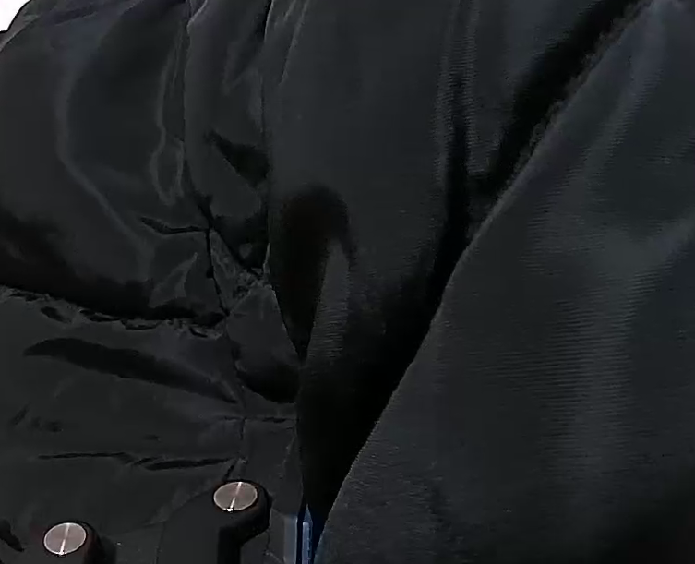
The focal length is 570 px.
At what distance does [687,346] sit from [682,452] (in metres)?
0.01

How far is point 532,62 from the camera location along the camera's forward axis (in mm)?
69

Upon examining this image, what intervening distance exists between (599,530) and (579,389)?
0.051 feet

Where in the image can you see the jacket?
(454, 135)

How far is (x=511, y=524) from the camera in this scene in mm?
54

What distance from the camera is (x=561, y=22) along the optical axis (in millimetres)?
67

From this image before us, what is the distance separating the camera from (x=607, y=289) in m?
0.06

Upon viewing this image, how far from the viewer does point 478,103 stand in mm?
72

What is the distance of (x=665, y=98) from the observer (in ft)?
0.20

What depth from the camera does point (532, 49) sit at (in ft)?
0.23

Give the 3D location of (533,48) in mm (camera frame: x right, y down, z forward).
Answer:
(24, -31, 69)

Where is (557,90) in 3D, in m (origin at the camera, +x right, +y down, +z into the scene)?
(0.027, -0.025, 0.068)

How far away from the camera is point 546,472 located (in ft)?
0.18
